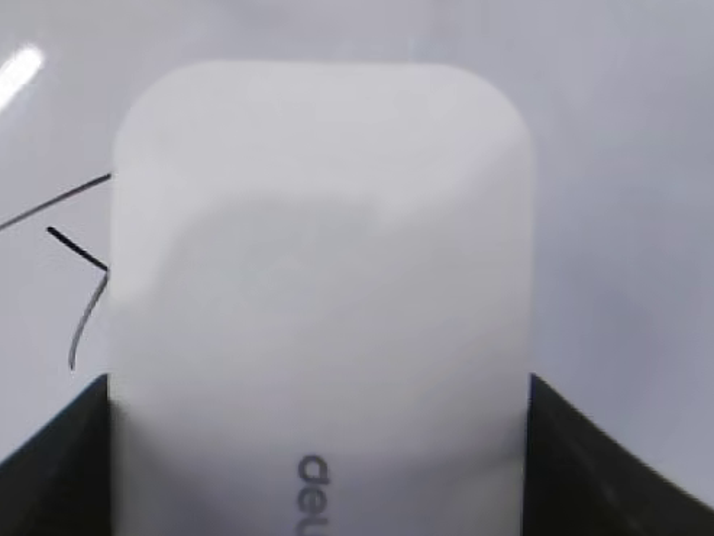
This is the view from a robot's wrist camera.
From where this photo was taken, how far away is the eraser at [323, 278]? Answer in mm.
approx. 99 millimeters
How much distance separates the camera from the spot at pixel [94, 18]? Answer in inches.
approx. 9 inches
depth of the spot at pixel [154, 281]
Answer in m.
approx. 0.10 meters
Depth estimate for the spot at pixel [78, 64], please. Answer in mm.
approx. 233 millimeters
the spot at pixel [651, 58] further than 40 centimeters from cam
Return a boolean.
false
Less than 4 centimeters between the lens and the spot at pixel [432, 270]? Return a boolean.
false
